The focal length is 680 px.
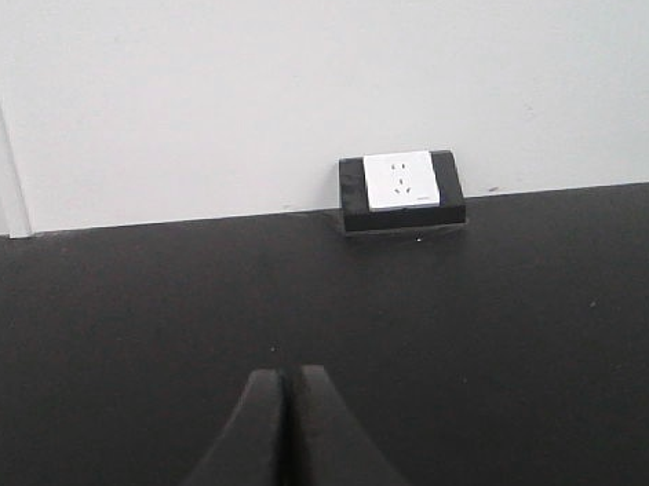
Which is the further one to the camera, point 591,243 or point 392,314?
point 591,243

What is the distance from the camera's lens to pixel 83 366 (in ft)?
1.909

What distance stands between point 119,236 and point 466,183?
45.4 centimetres

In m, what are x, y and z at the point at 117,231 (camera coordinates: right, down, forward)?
(-0.270, -0.015, 0.876)

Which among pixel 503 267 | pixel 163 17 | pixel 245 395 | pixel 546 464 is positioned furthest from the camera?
pixel 163 17

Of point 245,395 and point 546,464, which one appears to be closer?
point 245,395

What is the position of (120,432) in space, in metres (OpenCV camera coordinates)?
(-0.150, 0.140, 0.494)

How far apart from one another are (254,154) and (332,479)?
807 millimetres

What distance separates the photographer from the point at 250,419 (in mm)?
96

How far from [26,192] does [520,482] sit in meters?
0.706

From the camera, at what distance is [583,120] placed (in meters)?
0.874

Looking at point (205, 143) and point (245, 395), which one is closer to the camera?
point (245, 395)

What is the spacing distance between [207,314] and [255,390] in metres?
0.555

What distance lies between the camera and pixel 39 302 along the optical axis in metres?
0.703

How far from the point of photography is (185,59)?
0.814 m

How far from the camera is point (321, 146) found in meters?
0.871

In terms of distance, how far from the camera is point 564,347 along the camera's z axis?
22.25 inches

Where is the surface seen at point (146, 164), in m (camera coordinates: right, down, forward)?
(-0.229, -0.101, 0.866)

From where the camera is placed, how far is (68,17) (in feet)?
2.575

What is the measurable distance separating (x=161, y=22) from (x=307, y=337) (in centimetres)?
43.2

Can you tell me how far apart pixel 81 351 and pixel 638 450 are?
17.67 inches

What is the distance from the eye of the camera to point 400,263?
0.734 meters

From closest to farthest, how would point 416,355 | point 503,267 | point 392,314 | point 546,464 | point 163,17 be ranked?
1. point 546,464
2. point 416,355
3. point 392,314
4. point 503,267
5. point 163,17
